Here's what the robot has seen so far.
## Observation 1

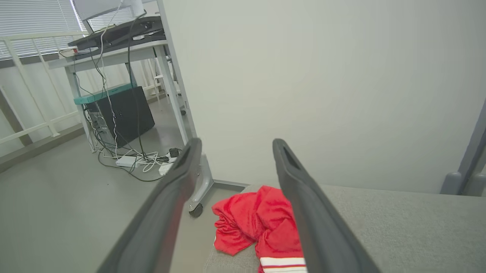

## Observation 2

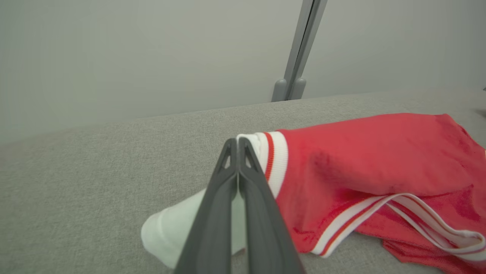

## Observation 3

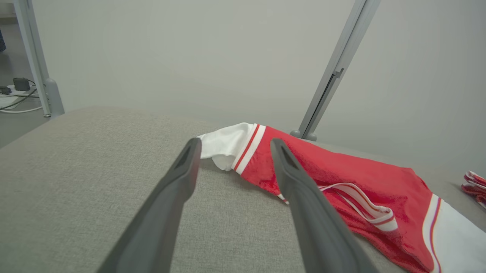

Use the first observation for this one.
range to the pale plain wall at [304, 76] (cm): 60.9
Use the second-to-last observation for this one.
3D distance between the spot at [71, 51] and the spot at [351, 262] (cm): 65.2
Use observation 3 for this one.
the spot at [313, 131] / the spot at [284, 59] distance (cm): 30.6
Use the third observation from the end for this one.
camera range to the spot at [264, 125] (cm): 74.1
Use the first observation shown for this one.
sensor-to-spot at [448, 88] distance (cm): 48.6
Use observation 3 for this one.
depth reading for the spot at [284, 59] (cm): 60.3
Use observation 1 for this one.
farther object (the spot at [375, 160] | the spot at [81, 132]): spot at [81, 132]
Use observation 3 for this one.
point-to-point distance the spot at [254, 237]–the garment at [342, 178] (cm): 13.7
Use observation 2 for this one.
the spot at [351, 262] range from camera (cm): 15.6
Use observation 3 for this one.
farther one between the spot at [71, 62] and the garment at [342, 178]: spot at [71, 62]
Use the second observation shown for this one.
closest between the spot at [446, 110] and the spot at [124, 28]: spot at [446, 110]
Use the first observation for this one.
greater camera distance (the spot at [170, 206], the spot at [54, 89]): spot at [54, 89]
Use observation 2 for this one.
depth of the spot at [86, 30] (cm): 40.4
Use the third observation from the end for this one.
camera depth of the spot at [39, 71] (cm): 180.8
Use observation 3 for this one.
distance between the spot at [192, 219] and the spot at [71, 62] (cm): 77.7
